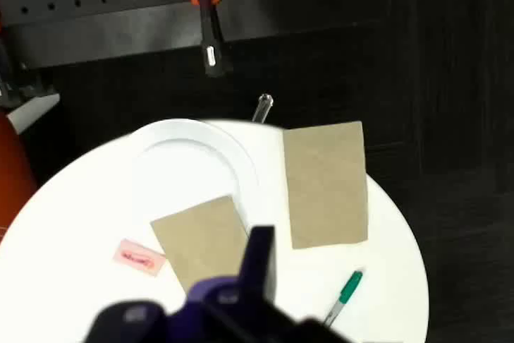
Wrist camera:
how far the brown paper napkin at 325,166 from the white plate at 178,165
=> Approx. 18.3 centimeters.
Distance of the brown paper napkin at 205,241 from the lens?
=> Approx. 66.8 centimeters.
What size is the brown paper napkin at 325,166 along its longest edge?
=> Approx. 16.0 centimeters.
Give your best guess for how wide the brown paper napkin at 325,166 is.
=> Approx. 10.3 centimeters.
